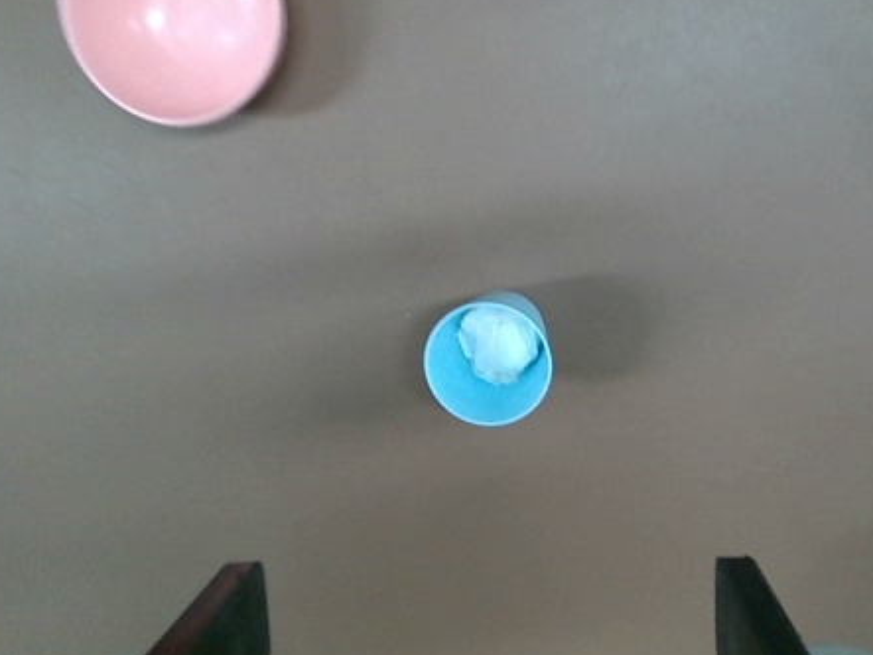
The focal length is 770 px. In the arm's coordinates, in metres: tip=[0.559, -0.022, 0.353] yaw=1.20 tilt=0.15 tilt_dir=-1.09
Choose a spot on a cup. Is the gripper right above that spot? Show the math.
Cup: pixel (481, 401)
Going straight down, the gripper lands at: (574, 258)
Gap right in the picture ~ -0.059 m
Gap up in the picture ~ -0.087 m
Picture right, in the arm's axes = (cos(yaw), sin(yaw)) = (cos(1.20), sin(1.20)) = (0.362, 0.932)
Picture up, in the arm's axes = (-sin(yaw), cos(yaw)) = (-0.932, 0.362)
Move = gap right * picture right + gap up * picture up = -0.059 * (0.362, 0.932) + (-0.087) * (-0.932, 0.362) = (0.060, -0.086) m
Target = tip + move = (0.559, -0.022) + (0.060, -0.086) = (0.619, -0.108) m
Distance to move = sqrt(0.060**2 + (-0.086)**2) = 0.105 m
Lined up (within 0.02 m)? 0.105 >= 0.02, so no
